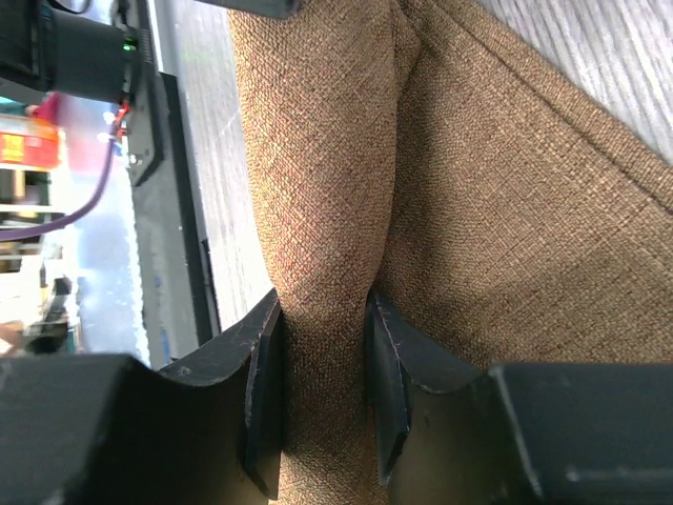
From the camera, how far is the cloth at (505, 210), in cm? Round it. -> around 11 centimeters
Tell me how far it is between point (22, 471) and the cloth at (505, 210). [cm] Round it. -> around 11 centimeters
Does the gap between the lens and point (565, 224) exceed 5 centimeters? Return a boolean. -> true
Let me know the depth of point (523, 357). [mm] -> around 111 millimeters
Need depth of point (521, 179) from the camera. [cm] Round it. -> around 11 centimeters
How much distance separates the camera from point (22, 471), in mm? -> around 29 millimeters
